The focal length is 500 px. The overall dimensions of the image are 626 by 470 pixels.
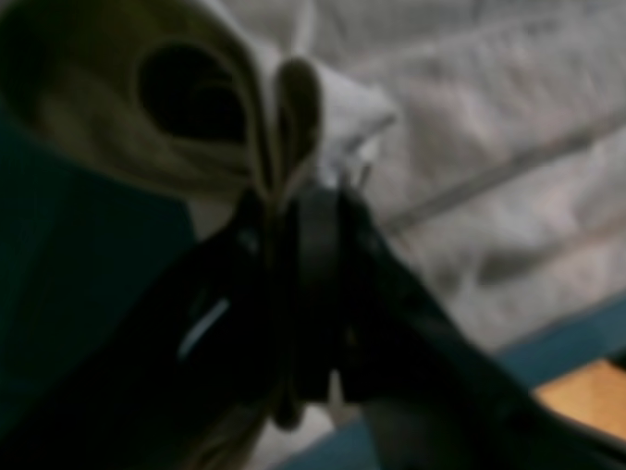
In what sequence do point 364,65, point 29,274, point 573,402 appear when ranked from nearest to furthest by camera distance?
point 29,274, point 364,65, point 573,402

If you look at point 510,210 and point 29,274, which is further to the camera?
point 510,210

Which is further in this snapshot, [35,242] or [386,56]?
[386,56]

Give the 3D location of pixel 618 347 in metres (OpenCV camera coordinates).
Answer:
(0.141, 0.052, 0.232)

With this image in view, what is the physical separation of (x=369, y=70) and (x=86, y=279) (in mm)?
129

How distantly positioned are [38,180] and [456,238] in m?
0.156

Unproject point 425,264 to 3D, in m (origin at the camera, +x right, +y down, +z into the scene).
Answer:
(0.045, 0.012, 0.201)

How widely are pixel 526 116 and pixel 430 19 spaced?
0.057 m

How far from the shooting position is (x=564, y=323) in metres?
0.221

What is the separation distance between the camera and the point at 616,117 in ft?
0.756

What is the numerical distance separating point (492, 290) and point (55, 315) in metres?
0.167

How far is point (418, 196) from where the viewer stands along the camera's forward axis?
20.2cm

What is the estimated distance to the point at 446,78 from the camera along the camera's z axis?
207 millimetres

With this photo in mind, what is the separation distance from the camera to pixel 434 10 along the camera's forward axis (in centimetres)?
20.5

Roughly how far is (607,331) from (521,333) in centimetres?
4.8

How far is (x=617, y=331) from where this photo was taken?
0.757 ft

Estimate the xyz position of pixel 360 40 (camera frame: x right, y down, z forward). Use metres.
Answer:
(0.018, -0.074, 0.197)

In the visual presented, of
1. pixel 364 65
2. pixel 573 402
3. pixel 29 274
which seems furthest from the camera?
pixel 573 402

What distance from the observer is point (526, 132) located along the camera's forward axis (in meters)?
0.217

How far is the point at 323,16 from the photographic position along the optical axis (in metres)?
0.193

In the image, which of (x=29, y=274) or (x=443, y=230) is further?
(x=443, y=230)

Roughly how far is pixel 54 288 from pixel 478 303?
16.1cm

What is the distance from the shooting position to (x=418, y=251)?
0.658 ft
